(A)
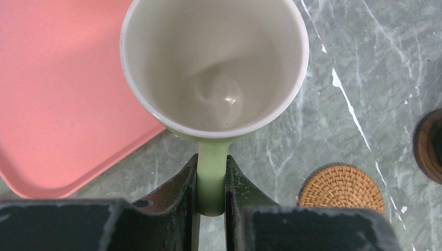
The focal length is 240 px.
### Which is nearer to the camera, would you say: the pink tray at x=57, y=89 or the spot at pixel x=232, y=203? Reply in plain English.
The nearer one is the spot at pixel x=232, y=203.

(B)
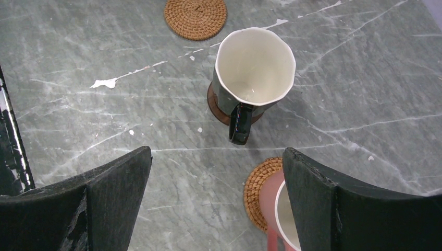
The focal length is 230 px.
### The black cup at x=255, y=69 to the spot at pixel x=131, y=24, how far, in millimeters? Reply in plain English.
Estimated: 209 mm.

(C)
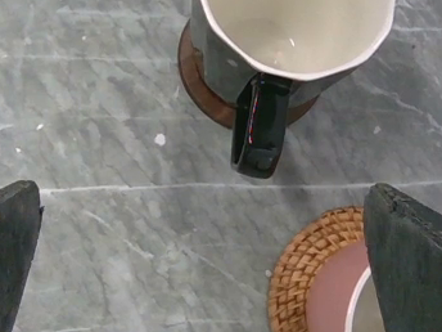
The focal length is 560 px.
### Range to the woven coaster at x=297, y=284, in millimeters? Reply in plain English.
Estimated at 318 mm.

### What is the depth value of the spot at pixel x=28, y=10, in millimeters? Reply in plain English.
I'd say 326 mm.

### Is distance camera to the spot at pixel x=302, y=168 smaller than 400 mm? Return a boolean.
true

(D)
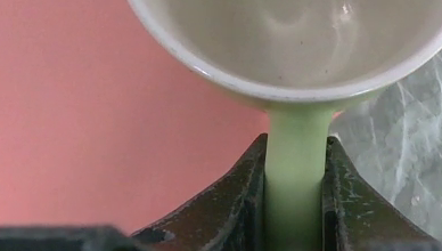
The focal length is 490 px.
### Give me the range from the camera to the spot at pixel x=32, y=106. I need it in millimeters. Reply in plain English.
206 mm, roughly.

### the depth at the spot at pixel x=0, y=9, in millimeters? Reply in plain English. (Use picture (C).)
The depth is 324 mm.

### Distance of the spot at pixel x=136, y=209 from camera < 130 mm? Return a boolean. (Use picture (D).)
false

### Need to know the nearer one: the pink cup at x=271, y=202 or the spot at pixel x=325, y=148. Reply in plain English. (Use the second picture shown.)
The pink cup at x=271, y=202, it seems.

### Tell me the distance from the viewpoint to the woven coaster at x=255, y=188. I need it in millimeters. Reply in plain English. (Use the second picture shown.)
The depth is 315 mm.

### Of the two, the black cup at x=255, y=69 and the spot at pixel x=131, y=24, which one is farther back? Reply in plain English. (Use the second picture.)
The spot at pixel x=131, y=24.

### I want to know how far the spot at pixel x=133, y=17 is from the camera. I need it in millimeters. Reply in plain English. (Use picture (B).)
351 mm from the camera.

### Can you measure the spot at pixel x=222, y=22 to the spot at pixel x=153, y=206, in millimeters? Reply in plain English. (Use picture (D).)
My estimate is 86 mm.

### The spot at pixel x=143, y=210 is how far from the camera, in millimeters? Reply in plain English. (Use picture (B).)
About 296 mm from the camera.

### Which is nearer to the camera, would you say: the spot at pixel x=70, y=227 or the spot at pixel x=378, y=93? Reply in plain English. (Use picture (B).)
That would be the spot at pixel x=70, y=227.

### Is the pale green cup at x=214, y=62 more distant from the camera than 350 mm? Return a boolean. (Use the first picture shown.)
false

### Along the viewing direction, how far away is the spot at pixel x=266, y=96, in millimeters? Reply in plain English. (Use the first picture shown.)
It's roughly 135 mm from the lens.

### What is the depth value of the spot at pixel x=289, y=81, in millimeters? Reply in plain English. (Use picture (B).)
233 mm from the camera.

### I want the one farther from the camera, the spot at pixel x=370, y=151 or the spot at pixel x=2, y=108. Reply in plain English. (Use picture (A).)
The spot at pixel x=370, y=151 is farther.

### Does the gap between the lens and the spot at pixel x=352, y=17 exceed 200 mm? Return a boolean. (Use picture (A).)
true

